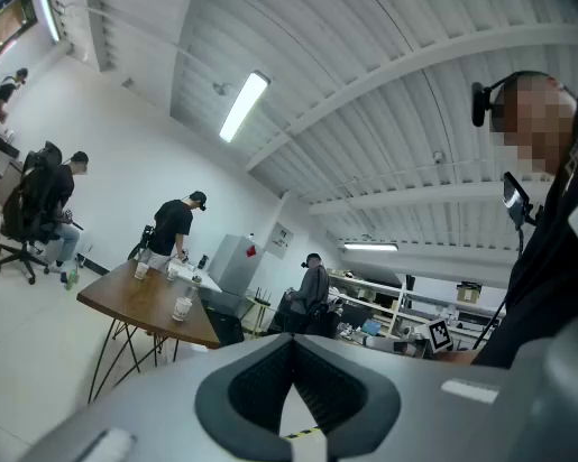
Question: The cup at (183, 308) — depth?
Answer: around 0.657 m

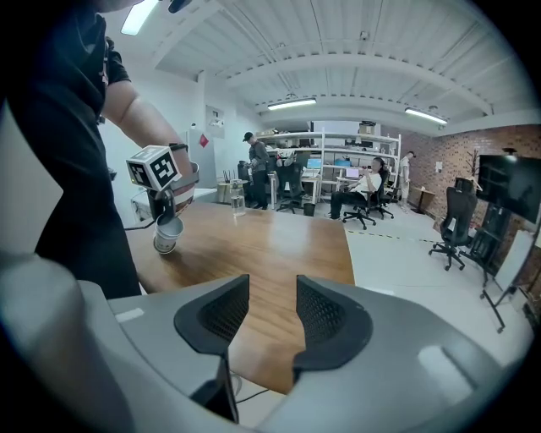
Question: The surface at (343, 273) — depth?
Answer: around 0.274 m

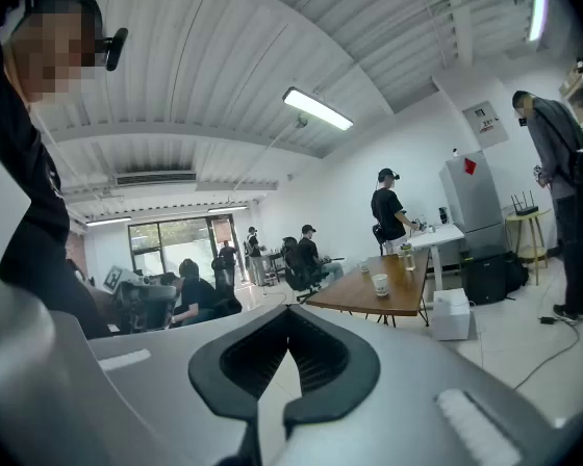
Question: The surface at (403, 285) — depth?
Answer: around 0.722 m

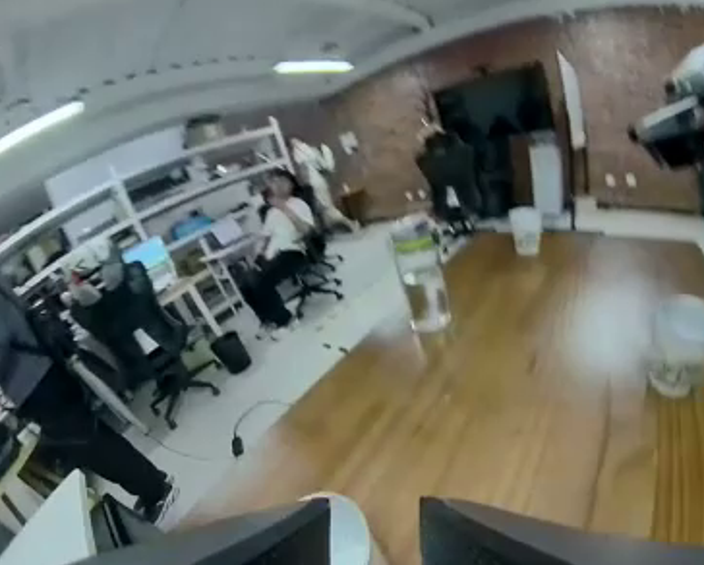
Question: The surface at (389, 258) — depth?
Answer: around 3.239 m

